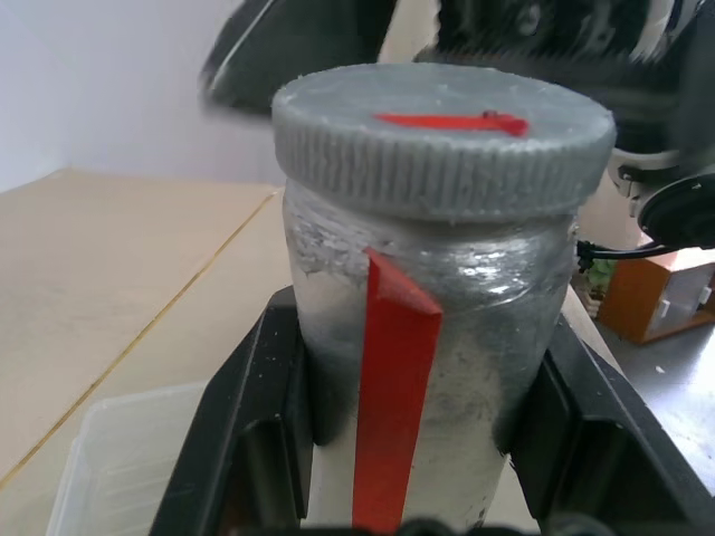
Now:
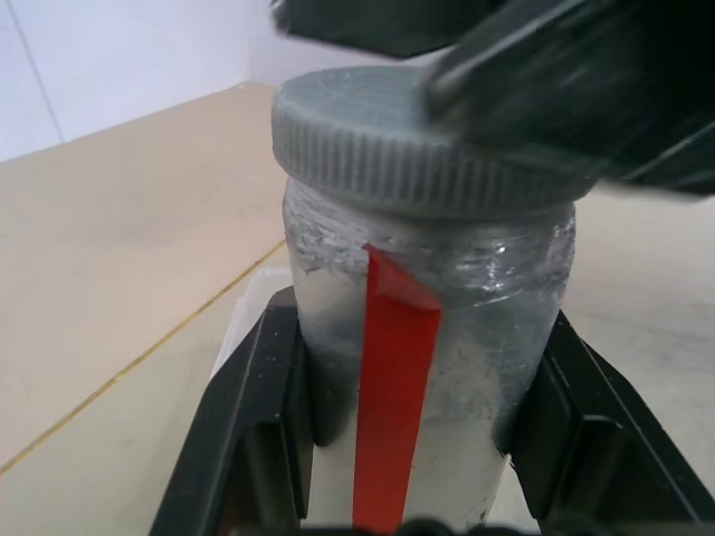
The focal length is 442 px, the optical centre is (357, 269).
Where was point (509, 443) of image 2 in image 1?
on the gripper
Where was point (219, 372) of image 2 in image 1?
on the gripper
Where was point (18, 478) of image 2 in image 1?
out of view
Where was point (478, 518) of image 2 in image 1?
on the gripper
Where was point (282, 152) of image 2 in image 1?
on the gripper
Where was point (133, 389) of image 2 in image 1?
out of view
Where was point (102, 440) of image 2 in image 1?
out of view
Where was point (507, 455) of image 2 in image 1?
on the gripper
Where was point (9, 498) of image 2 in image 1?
out of view
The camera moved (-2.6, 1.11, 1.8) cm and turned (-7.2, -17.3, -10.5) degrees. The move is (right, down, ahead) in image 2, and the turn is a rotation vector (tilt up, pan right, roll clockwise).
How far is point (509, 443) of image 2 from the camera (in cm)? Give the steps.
In image 1: it moves with the camera, so can't triangulate
Depth by eye ~ 7.7 cm
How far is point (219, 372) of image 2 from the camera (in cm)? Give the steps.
In image 1: it moves with the camera, so can't triangulate
Depth by eye ~ 6.7 cm
